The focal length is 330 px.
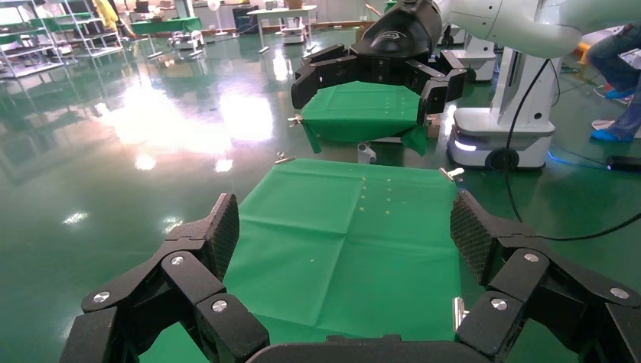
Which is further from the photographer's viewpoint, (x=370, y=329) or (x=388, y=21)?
(x=370, y=329)

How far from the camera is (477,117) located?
2.077 m

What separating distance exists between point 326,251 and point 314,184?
316 millimetres

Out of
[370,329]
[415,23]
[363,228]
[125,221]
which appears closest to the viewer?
[415,23]

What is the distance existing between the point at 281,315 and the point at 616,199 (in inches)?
72.17

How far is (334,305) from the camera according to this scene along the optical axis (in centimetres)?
72.1

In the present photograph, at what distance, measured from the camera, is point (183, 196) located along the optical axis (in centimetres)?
192.6

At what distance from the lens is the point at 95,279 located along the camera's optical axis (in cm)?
140.1

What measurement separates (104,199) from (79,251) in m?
0.438

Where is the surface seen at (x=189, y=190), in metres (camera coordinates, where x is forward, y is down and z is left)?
(1.967, 0.055, 0.775)

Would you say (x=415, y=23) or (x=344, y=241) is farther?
(x=344, y=241)

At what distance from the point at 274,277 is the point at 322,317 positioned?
154 millimetres

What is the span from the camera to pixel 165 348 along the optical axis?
0.639 m

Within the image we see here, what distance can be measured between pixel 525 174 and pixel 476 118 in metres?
0.454

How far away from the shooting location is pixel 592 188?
5.652 ft

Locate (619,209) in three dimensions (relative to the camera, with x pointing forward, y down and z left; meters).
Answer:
(1.572, 0.133, -1.438)

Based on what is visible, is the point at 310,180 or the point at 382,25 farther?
the point at 310,180

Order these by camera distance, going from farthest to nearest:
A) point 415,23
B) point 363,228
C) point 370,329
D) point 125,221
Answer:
1. point 125,221
2. point 363,228
3. point 370,329
4. point 415,23

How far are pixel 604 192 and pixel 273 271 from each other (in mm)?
1814

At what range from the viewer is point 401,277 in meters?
0.789

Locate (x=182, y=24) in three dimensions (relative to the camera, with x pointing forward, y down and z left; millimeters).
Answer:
(5222, -2467, 2162)

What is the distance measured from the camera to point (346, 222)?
3.162 feet

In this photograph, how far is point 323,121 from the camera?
1.549 meters
